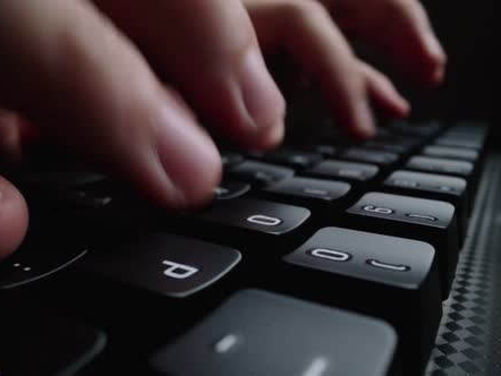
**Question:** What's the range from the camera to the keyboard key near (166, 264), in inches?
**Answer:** 2.5 in.

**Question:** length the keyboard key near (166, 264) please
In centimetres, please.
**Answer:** 1.5 cm.

